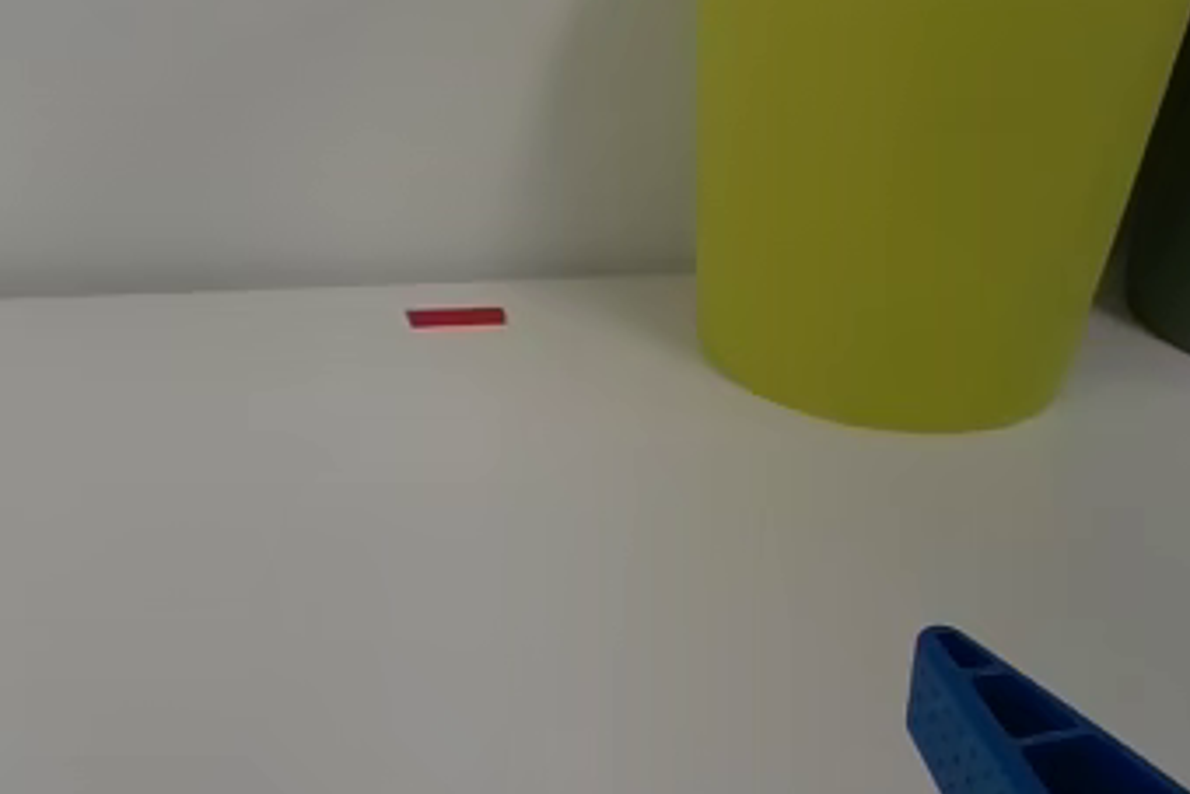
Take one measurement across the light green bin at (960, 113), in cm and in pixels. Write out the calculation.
True size ≈ 16.3 cm
Edge pixels: (698, 115), (1156, 115)
Size in pixels = 1156 - 698 = 458 px
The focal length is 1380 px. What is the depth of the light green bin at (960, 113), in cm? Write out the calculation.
Depth = focal length × true size / size in pixels = 1380 × 16.3 / 458 = 49.1 cm
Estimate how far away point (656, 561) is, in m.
0.451
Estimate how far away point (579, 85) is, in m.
0.646
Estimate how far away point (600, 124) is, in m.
0.655
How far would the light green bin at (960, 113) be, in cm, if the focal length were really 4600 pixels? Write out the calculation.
Depth = focal length × true size / size in pixels = 4600 × 16.3 / 458 = 163.7 cm
